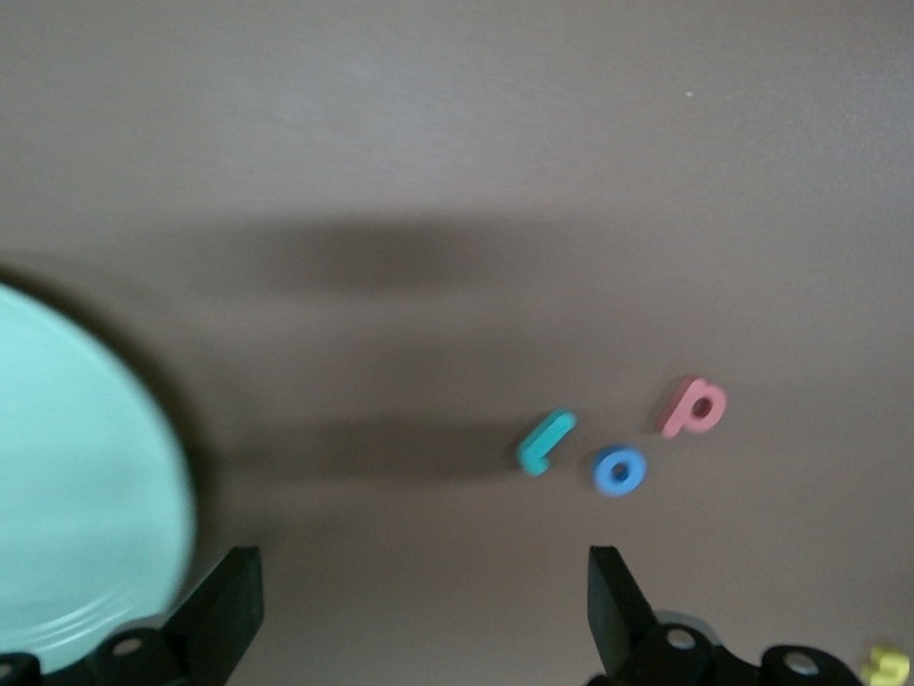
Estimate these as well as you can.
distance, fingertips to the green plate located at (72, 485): 17.1cm
